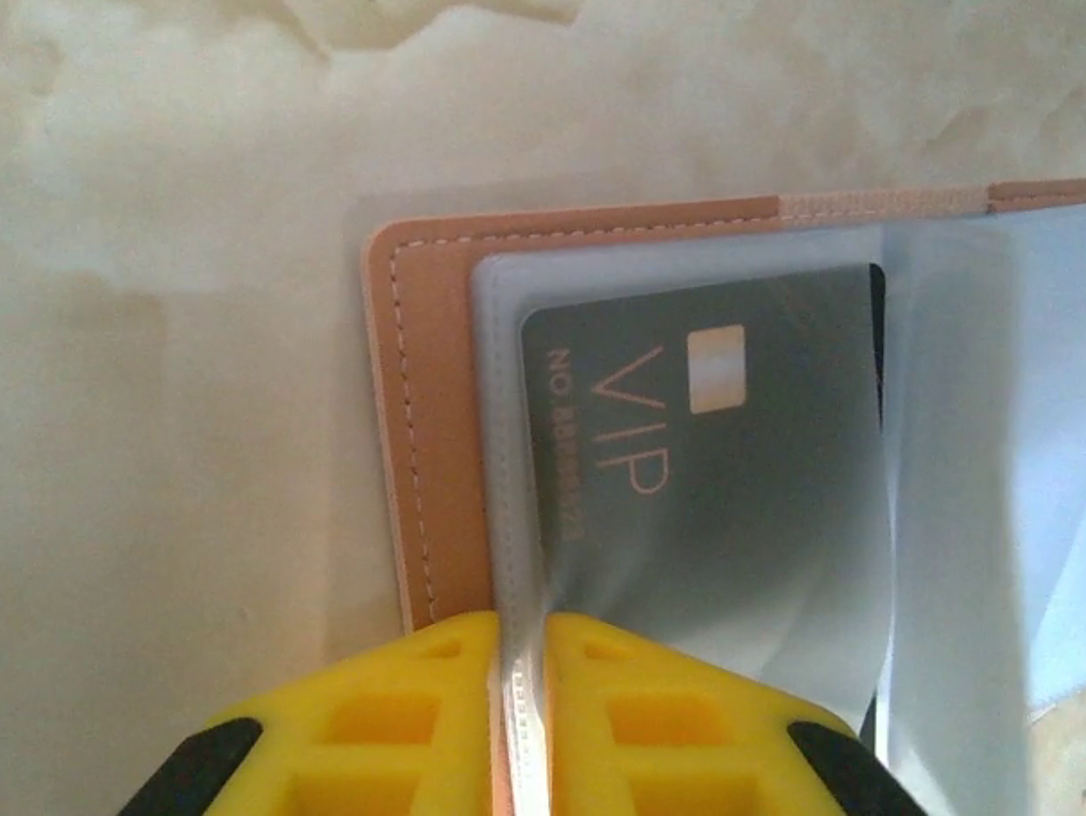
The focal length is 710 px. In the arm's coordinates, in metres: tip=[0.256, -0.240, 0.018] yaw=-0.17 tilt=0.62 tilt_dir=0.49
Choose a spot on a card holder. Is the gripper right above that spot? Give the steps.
Card holder: at (425, 422)
Where the gripper would land: (522, 649)
Error right in the picture ≈ -0.012 m
Error up in the picture ≈ 0.030 m
Picture right, in the arm's axes = (cos(yaw), sin(yaw)) = (cos(-0.17), sin(-0.17)) = (0.986, -0.169)
Picture up, in the arm's axes = (-sin(yaw), cos(yaw)) = (0.169, 0.986)
Move = error right · picture right + error up · picture up = -0.012 · (0.986, -0.169) + 0.030 · (0.169, 0.986) = (-0.007, 0.032) m
Goal = tip + move = (0.256, -0.240) + (-0.007, 0.032) = (0.249, -0.208) m
Length of the move = √((-0.007)² + 0.032²) = 0.033 m
Lined up (within 0.02 m)? 0.033 ≥ 0.02, so no
